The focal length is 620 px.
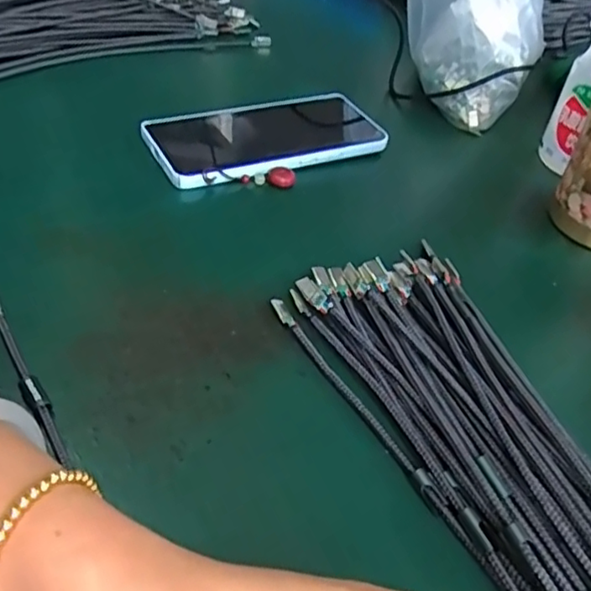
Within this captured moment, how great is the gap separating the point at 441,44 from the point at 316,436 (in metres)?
0.355

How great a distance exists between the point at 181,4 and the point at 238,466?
19.57 inches

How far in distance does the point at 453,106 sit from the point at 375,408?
0.319 m

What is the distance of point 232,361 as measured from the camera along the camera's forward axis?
0.965 feet

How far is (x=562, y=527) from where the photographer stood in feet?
0.760

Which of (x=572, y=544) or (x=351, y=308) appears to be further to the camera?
(x=351, y=308)

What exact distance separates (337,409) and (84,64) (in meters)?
0.412

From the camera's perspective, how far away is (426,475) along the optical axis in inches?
9.86

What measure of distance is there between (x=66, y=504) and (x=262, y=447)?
11.1 cm

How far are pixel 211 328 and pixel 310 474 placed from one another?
3.55 inches

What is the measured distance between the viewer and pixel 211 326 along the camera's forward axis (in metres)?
0.308

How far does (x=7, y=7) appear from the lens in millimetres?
551

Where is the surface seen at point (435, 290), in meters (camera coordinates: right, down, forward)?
(0.075, -0.002, 0.329)

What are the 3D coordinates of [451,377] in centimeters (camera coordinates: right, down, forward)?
(7.3, 3.8, 28.7)

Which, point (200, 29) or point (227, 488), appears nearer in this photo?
point (227, 488)

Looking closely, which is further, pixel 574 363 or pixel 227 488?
pixel 574 363

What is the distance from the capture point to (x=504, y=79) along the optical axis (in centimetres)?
49.3

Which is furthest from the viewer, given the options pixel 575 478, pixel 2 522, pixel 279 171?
pixel 279 171

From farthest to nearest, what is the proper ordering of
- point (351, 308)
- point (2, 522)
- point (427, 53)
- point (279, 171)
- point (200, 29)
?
point (200, 29)
point (427, 53)
point (279, 171)
point (351, 308)
point (2, 522)

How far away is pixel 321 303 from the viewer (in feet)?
1.034

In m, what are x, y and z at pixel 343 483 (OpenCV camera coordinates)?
(0.020, 0.077, 0.254)

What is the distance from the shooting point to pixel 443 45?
0.485 meters

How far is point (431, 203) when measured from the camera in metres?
0.590
